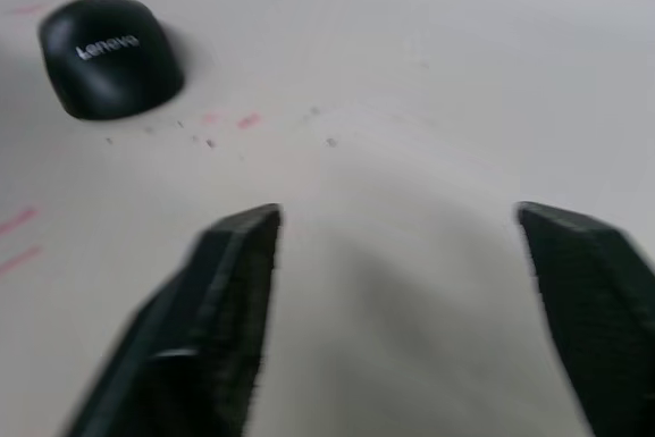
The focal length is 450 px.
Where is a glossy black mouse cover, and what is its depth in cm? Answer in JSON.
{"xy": [112, 68], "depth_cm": 20.4}
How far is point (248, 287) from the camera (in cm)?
7.4
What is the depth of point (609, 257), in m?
0.070
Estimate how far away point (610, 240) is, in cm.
7.4
